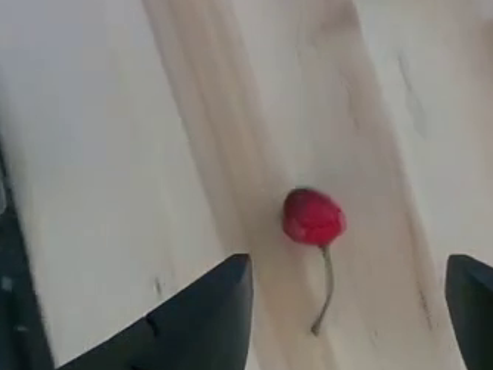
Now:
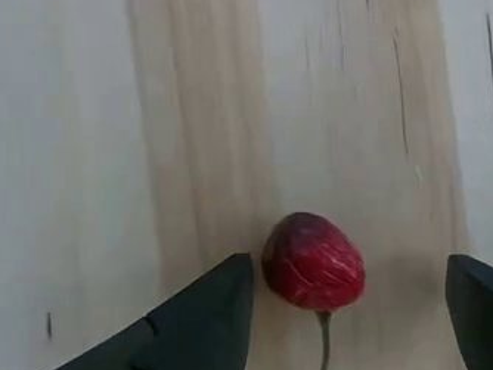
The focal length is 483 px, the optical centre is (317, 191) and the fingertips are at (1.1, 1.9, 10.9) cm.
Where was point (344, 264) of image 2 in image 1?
[330, 212]
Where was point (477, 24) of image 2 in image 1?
[392, 52]
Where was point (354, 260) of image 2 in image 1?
[336, 209]
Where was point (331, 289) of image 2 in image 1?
[324, 228]
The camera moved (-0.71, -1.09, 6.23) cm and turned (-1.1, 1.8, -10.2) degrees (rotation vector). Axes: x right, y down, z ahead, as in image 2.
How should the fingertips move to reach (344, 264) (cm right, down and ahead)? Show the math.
In image 1: (330, 212)
Lens distortion: small
Without the rotation = (330, 212) rotated by (1.1, -1.8, 10.2) degrees = (312, 203)
Parallax in y = 203 - 264 = -61 px
Pixels from centre = 203 - 191 = 12 px
Depth = (focal length * move down - pixels from centre * move ahead) / parallax = (483 * (-1.09) - 12 * 6.23) / (-61) = (-526.47 - 74.76) / (-61) = -601.23 / (-61) = 9.9 cm
Right of the camera = (x - centre x) * depth / focal length = (344 - 317) * 9.9 / 483 = 0.6 cm
Down from the camera = (y - centre y) * depth / focal length = (264 - 191) * 9.9 / 483 = 1.5 cm
From the fingertips = (right, down, depth) - fingertips = (0.6, 1.5, 9.9) - (1.1, 1.9, 10.9) = (-0.5, -0.4, -1.0) cm
Between the fingers? yes
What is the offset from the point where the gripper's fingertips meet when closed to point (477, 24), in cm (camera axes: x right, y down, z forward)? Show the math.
In image 1: (392, 52)
Lens distortion: small
Without the rotation = (392, 52) rotated by (1.1, -1.8, 10.2) degrees = (401, 57)
Parallax in x = 401 - 477 = -76 px
Pixels from centre = 401 - 317 = 84 px
Depth = (focal length * move right - pixels from centre * move ahead) / parallax = (483 * (-0.71) - 84 * 6.23) / (-76) = (-342.93 - 523.32) / (-76) = -866.25 / (-76) = 11.4 cm
Right of the camera = (x - centre x) * depth / focal length = (477 - 317) * 11.4 / 483 = 3.8 cm
Down from the camera = (y - centre y) * depth / focal length = (24 - 191) * 11.4 / 483 = -3.9 cm
From the fingertips = (right, down, depth) - fingertips = (3.8, -3.9, 11.4) - (1.1, 1.9, 10.9) = (2.7, -5.8, 0.5) cm
Between the fingers? no
